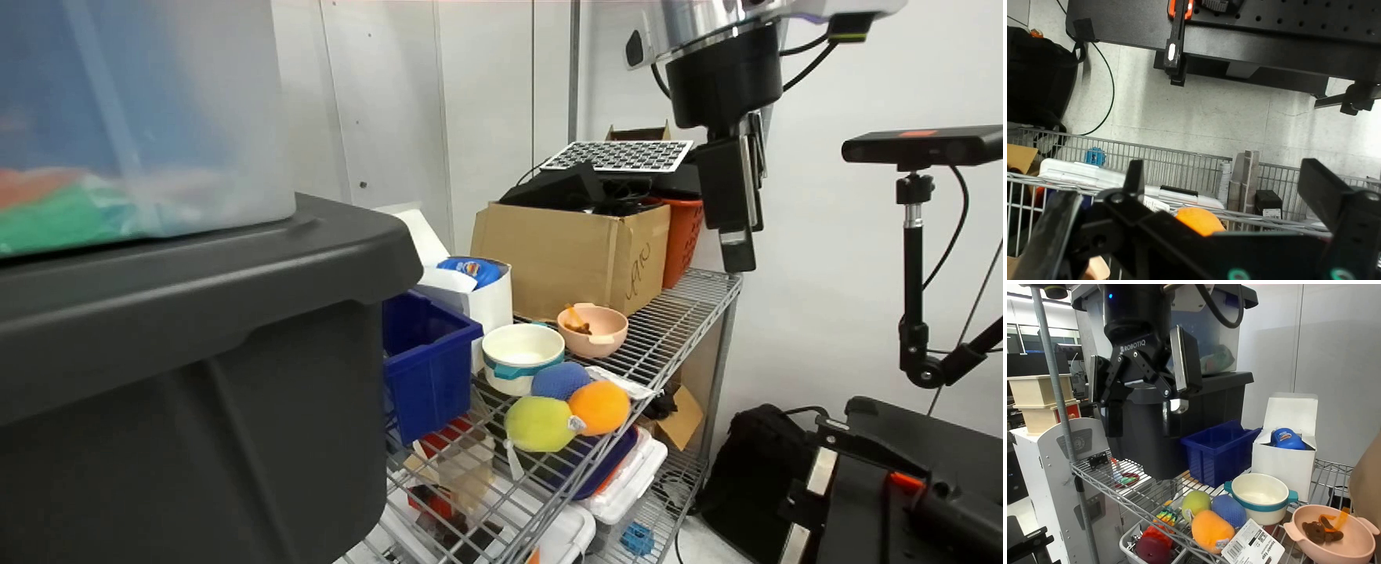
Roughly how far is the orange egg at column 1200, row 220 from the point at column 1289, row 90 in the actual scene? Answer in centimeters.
Roughly 85.5 cm in a straight line.
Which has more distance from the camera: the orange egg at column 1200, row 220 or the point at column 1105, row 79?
The point at column 1105, row 79 is more distant.
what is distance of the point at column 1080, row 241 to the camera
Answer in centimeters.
I'd say 10.6 cm.
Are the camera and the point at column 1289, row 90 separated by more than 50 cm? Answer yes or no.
Yes.
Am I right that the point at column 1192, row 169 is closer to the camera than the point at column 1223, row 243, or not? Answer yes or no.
No.
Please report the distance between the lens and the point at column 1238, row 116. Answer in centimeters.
Roughly 112.8 cm.
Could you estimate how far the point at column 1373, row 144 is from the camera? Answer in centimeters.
It's roughly 110.7 cm from the lens.
